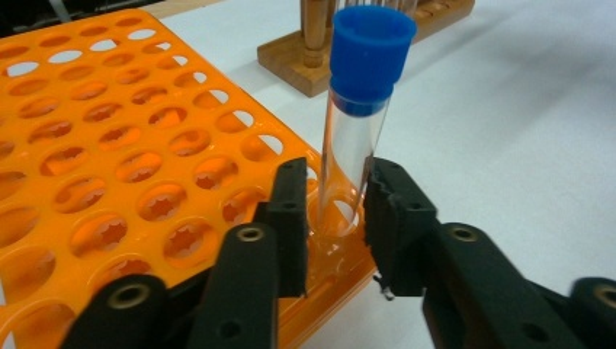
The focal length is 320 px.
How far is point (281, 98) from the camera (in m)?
0.239
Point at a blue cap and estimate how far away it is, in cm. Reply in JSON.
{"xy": [375, 31], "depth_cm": 5.6}
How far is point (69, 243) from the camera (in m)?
0.103
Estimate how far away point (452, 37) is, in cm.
30.9
